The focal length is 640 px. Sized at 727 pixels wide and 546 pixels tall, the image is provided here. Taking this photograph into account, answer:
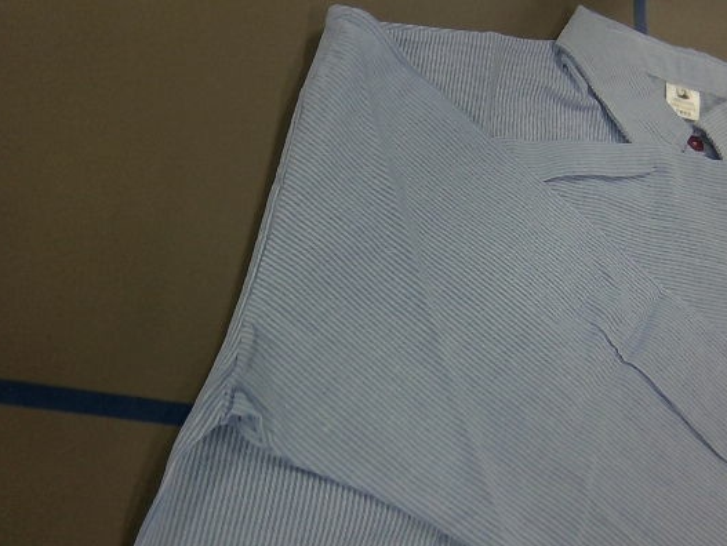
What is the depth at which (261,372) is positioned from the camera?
0.281 meters

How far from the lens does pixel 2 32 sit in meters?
0.312

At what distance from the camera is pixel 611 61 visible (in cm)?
41.0

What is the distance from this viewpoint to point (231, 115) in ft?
1.082

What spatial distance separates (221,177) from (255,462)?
13.7cm

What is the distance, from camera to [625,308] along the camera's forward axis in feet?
1.134

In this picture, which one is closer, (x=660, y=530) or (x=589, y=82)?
(x=660, y=530)

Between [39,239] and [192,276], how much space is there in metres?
0.067

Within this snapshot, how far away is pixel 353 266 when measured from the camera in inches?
12.38

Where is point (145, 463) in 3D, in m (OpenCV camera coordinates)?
(-0.088, 0.077, 0.260)

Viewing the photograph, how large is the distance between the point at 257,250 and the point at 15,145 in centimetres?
12.0

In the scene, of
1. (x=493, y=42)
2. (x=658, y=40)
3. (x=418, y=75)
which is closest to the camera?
(x=418, y=75)

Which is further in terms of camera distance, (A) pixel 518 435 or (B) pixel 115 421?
(A) pixel 518 435

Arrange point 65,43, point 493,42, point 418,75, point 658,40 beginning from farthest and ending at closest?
point 658,40, point 493,42, point 418,75, point 65,43

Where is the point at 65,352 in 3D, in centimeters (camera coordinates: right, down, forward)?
(-12.4, 3.3, 26.7)

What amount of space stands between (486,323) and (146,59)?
218mm

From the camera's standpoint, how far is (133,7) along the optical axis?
0.338m

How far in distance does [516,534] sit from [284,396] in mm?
119

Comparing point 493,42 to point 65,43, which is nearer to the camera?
point 65,43

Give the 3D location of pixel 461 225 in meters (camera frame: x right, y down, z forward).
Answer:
(0.052, -0.025, 0.338)

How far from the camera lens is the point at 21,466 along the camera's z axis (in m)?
0.248

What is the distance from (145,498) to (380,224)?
165mm

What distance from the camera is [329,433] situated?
280 mm
